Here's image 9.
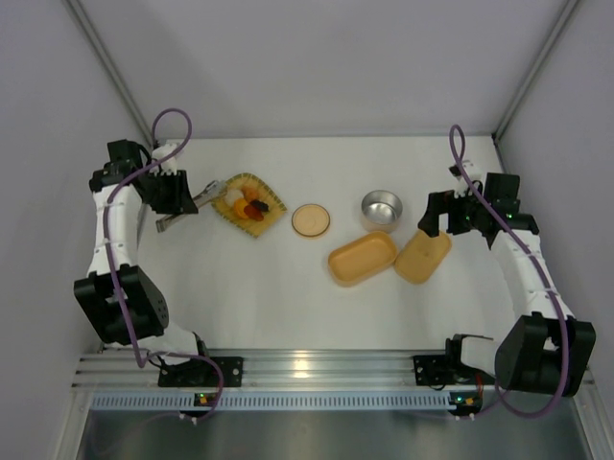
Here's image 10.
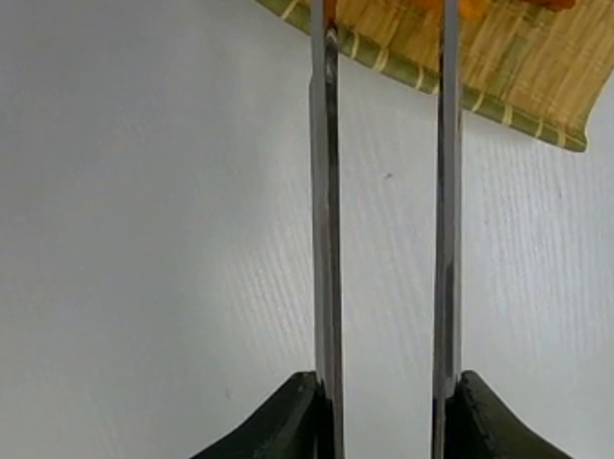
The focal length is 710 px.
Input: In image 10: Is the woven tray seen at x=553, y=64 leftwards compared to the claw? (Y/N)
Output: N
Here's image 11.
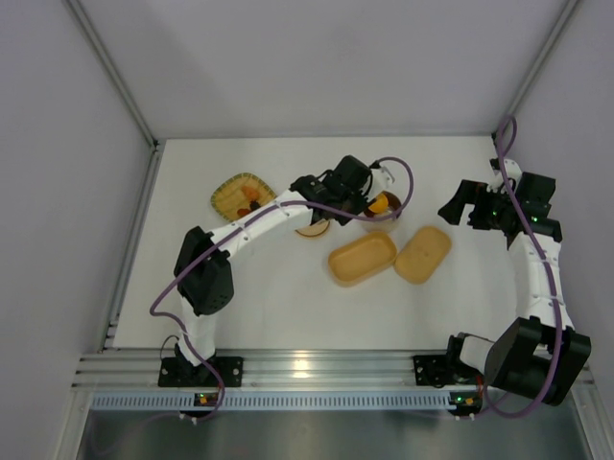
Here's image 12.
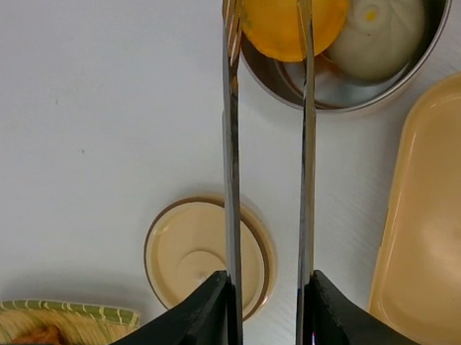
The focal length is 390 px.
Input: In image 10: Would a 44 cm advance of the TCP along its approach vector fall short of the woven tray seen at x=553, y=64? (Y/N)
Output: N
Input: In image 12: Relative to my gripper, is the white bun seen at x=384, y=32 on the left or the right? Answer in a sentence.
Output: In the photo, the white bun seen at x=384, y=32 is found to the right of the gripper.
